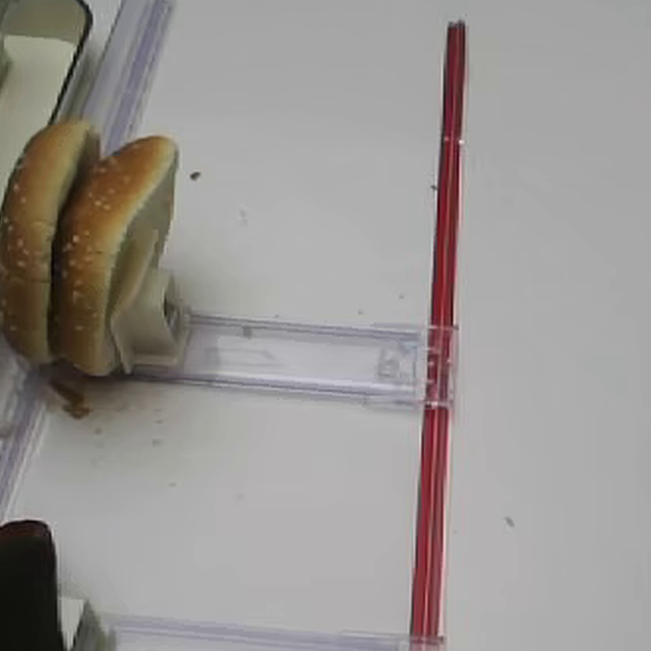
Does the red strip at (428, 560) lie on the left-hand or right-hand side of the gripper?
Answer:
Right
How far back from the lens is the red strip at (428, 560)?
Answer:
About 0.36 metres
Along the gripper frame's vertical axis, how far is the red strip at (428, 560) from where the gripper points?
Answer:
Down: 0.13 metres
